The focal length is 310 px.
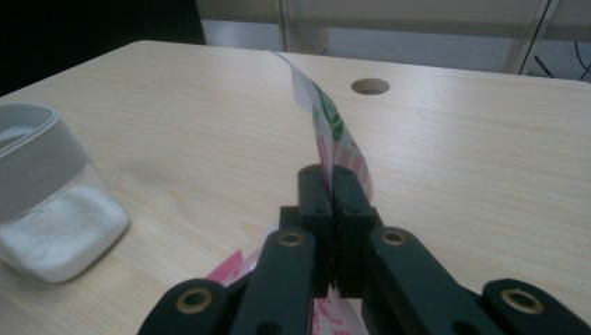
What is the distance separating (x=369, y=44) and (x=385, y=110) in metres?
2.156

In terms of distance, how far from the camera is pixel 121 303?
7.97 inches

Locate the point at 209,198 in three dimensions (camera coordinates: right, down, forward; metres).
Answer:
(-0.076, 0.027, 0.270)

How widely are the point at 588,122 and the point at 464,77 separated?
0.140m

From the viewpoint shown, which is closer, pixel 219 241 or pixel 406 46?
pixel 219 241

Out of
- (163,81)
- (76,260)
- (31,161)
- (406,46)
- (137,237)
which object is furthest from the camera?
(406,46)

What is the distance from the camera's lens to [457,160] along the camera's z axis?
0.914 feet

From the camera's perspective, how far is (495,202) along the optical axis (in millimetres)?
238

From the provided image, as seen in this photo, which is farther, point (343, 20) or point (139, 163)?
point (343, 20)

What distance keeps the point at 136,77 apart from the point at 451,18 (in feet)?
4.626

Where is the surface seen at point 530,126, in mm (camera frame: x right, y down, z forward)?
(237, -41, 307)

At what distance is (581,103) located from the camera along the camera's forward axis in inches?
12.99

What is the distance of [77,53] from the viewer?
0.952 meters

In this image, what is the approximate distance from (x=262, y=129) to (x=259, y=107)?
0.052 m

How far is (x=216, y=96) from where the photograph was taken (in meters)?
0.419

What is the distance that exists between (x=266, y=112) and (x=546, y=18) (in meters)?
1.452

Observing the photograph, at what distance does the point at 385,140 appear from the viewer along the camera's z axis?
12.19 inches

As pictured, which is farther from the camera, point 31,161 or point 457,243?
point 457,243

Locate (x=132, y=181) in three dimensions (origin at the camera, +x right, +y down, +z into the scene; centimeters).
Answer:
(-16.1, 1.4, 29.8)

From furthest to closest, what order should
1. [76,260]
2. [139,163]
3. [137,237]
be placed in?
[139,163]
[137,237]
[76,260]

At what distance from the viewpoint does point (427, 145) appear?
299 millimetres

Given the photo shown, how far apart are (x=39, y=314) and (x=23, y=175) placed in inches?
3.94

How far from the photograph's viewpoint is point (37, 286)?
0.218 meters
